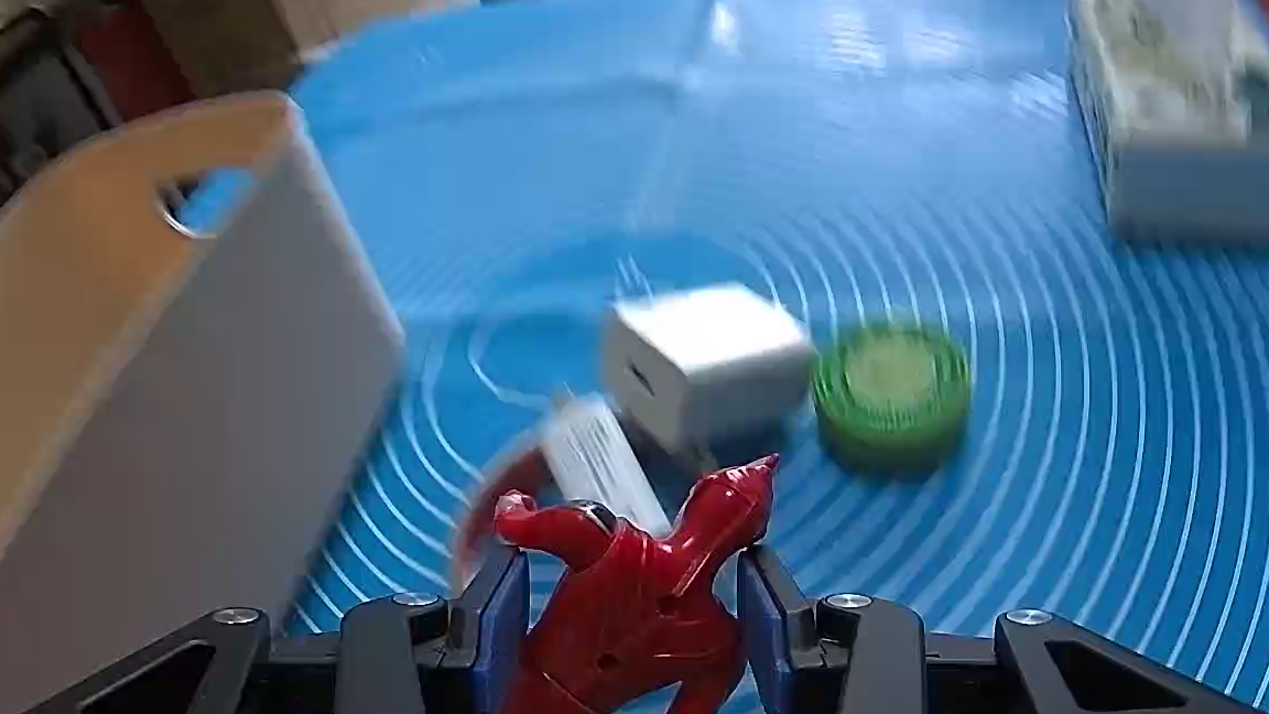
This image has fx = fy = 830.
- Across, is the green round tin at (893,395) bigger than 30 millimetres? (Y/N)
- Y
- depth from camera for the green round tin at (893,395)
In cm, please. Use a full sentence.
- From where the picture was taken, the green round tin at (893,395) is about 23.1 centimetres away.
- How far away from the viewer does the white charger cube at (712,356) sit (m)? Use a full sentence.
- The z-distance from the camera to the white charger cube at (712,356) is 0.223 metres.
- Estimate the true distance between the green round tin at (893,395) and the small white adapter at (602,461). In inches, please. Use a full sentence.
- The distance of the green round tin at (893,395) from the small white adapter at (602,461) is about 3.4 inches.
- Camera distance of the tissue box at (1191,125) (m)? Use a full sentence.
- The tissue box at (1191,125) appears at a camera distance of 0.228 metres.
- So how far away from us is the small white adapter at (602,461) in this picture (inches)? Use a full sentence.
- From where the picture was taken, the small white adapter at (602,461) is about 8.6 inches away.
